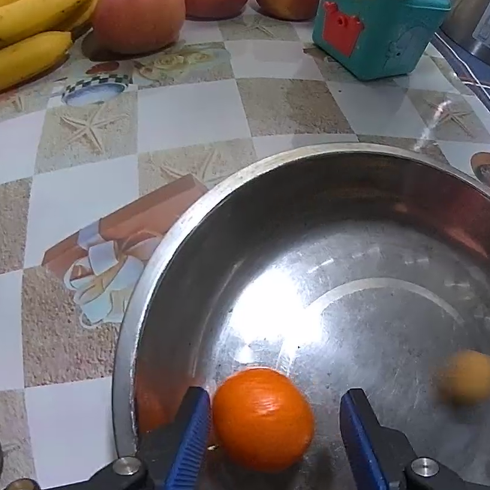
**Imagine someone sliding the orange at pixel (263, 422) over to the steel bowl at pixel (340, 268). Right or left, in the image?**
right

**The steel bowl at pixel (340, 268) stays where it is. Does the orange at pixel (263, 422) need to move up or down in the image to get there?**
up

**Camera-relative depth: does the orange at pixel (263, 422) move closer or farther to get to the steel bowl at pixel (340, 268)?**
farther

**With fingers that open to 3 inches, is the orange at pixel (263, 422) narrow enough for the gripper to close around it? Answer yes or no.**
yes

